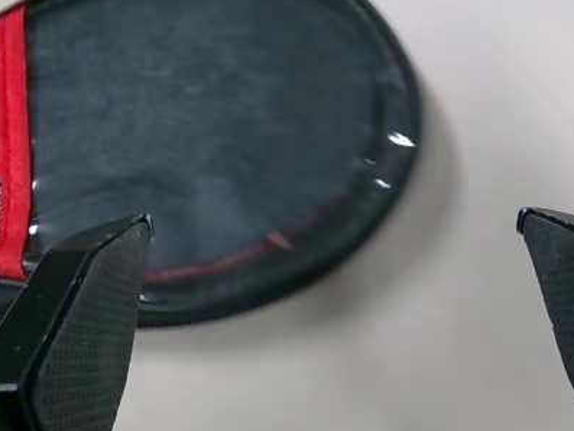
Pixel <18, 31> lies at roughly nine inches from the camera.
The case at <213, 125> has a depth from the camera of nine inches.
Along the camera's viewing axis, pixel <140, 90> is nine inches out.
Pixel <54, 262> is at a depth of three inches.
